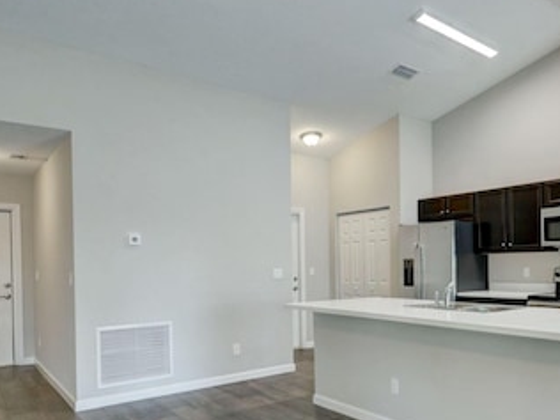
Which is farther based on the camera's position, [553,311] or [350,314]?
[350,314]

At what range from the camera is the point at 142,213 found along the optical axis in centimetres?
511

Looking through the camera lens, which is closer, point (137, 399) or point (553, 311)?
point (553, 311)

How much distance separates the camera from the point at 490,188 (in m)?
5.92

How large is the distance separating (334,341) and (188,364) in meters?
1.71

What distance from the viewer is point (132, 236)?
5.03 meters

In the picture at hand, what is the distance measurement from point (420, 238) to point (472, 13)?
8.40 feet

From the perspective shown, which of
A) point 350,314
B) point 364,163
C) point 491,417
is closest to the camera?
point 491,417

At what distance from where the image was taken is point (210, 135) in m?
5.51

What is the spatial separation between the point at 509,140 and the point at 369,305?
10.5 ft

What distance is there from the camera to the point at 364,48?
4.99 meters

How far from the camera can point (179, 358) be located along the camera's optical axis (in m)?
5.14

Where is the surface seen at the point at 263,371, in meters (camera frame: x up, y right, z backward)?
(-1.79, -0.16, -5.55)

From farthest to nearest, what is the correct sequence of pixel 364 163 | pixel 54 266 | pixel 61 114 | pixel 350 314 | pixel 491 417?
pixel 364 163, pixel 54 266, pixel 61 114, pixel 350 314, pixel 491 417

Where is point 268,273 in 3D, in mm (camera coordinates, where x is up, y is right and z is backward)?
(-730, -93, -5727)

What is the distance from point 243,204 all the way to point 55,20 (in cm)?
220

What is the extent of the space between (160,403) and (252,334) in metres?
1.19

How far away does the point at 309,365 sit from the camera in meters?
6.00

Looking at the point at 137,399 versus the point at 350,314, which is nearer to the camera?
the point at 350,314

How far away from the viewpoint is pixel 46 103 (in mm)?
4796

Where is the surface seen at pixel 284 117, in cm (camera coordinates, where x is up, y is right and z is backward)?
(102, 11, -599)

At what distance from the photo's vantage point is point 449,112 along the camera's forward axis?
6568 millimetres

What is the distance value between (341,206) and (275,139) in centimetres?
206
